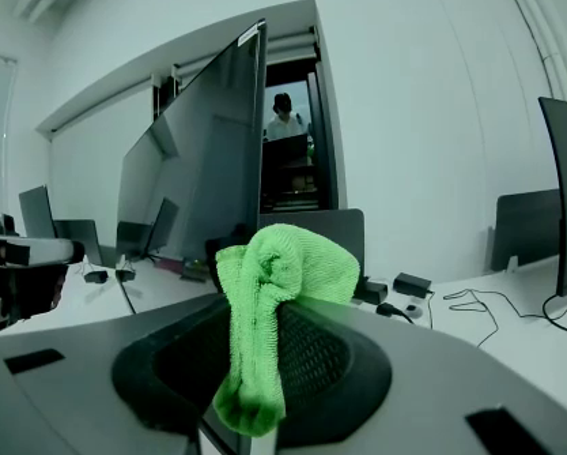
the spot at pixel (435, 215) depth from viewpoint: 24 in
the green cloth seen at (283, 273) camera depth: 3 in
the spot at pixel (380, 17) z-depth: 19 in
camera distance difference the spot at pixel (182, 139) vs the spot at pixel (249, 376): 3 in
